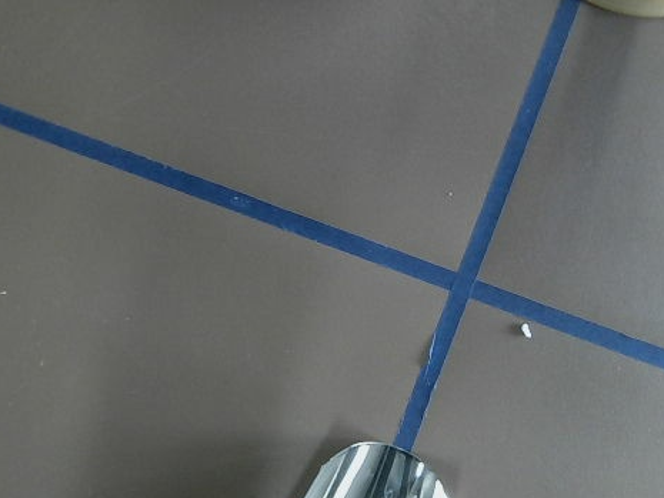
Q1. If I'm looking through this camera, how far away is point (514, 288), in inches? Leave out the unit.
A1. 13.0

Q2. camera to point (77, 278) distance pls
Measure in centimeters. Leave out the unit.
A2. 33.8

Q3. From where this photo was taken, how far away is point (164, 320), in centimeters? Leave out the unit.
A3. 33.6

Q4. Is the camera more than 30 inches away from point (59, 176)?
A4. No.

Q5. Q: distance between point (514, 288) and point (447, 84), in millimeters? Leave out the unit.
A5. 109

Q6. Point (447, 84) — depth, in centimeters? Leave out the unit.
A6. 33.5

